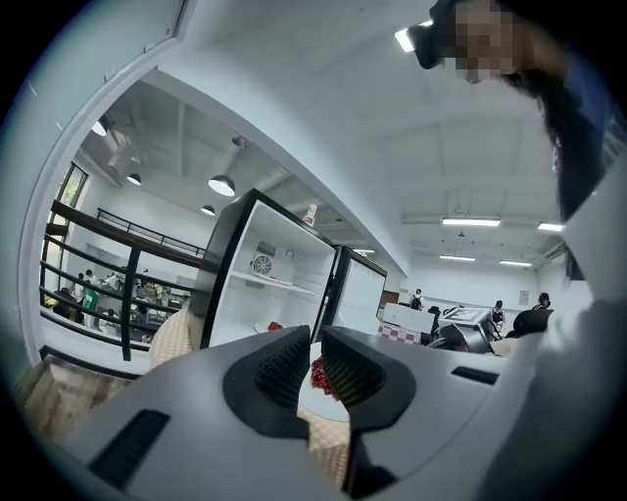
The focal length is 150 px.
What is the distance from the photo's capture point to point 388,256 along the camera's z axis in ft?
12.00

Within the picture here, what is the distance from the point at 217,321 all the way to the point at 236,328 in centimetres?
20.5

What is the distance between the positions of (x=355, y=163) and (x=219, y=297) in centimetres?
260.3

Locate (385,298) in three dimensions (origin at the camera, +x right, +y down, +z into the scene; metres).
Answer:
(2.905, 1.952, 5.649)

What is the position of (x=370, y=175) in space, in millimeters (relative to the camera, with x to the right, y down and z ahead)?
(1080, -1491, 2599)

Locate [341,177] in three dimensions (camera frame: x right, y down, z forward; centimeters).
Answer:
(36.7, -104.7, 193.4)

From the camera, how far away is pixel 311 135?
1.50 metres

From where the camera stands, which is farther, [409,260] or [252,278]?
[409,260]

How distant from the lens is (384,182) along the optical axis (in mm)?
2993

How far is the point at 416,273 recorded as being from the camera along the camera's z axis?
17.796ft

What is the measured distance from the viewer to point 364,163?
2423 mm

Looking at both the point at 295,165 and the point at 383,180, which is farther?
the point at 383,180

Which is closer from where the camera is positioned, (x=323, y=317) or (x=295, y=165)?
(x=323, y=317)

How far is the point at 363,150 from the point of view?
236.0cm

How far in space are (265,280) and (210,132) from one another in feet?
11.84

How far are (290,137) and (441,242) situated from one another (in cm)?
561.9

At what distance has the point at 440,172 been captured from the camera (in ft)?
7.38

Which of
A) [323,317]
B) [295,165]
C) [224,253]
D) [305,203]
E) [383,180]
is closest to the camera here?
[224,253]

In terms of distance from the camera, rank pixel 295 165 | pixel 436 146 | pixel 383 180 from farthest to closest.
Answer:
pixel 383 180
pixel 436 146
pixel 295 165

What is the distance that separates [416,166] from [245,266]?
343.9 centimetres

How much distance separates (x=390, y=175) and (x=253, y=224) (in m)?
3.38

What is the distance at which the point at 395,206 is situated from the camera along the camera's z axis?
11.913 ft

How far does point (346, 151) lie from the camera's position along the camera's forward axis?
200.9 centimetres
